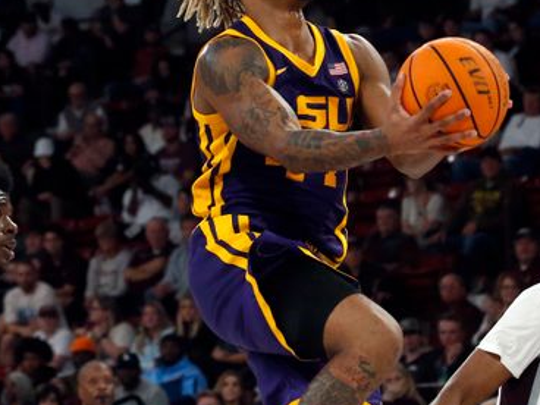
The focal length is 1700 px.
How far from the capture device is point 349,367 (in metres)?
5.21

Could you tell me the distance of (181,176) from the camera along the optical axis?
1695cm

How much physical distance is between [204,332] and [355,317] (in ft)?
29.6

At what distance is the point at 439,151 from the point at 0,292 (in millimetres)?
12239

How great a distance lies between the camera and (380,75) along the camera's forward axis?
598 centimetres

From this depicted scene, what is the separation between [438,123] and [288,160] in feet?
1.74

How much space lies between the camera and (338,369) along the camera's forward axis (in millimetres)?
5221

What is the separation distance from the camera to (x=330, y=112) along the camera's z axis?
5.72 metres

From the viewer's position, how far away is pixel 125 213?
1717 cm

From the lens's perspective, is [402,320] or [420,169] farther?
[402,320]

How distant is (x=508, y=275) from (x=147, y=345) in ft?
11.4

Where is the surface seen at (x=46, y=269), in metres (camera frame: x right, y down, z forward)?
(-2.20, 0.66, 16.61)

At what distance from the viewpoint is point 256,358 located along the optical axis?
18.9 ft

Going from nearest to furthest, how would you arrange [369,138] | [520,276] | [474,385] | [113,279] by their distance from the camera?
[369,138]
[474,385]
[520,276]
[113,279]

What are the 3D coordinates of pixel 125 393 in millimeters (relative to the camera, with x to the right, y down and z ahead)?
(-1160, 1539, 13570)

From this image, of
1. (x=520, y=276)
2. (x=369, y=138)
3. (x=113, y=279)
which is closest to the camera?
(x=369, y=138)

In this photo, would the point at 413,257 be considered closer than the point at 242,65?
No

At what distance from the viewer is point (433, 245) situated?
1465cm

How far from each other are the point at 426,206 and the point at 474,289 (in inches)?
53.1

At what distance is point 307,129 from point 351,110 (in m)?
0.62

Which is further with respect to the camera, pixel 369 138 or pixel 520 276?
pixel 520 276

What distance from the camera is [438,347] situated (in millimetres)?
13263

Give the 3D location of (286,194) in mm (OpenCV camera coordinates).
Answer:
(56, -27, 5625)
